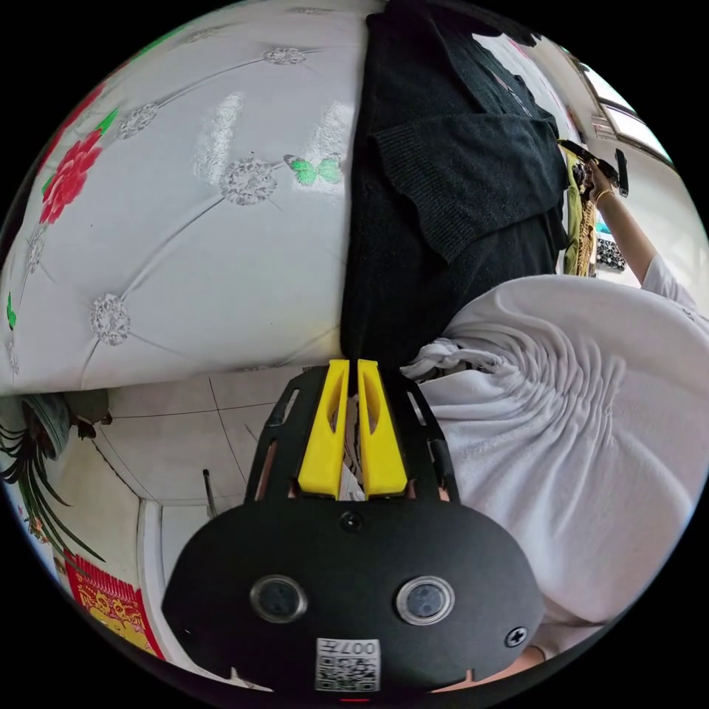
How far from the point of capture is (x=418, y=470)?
0.06 metres

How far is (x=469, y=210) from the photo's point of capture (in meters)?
0.12

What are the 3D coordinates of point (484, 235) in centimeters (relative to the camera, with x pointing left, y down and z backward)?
(-11.4, -10.8, -14.2)

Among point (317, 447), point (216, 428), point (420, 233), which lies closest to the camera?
point (317, 447)

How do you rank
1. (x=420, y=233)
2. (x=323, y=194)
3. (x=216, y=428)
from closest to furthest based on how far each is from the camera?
(x=323, y=194)
(x=420, y=233)
(x=216, y=428)

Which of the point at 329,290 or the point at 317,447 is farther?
the point at 329,290

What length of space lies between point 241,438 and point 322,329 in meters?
0.99

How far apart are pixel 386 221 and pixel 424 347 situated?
94mm

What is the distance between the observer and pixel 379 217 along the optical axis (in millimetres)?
105

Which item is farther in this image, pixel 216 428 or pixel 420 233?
pixel 216 428

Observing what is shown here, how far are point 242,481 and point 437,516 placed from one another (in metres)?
1.23

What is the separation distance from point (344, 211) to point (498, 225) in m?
0.15

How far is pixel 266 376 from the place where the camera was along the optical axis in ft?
2.77

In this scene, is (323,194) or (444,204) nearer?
(323,194)

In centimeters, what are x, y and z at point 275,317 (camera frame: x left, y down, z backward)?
(4.4, -2.2, -10.7)

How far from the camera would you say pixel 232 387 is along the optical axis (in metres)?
0.79

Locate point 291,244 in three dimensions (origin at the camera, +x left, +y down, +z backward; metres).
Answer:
(0.033, -0.059, -0.094)

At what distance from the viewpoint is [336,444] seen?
7.2cm

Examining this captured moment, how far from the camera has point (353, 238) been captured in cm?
10.6

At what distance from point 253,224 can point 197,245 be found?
0.03m

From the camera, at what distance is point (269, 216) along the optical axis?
0.274ft

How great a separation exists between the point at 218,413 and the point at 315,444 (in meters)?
0.95

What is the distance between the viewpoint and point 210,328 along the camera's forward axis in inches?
3.64
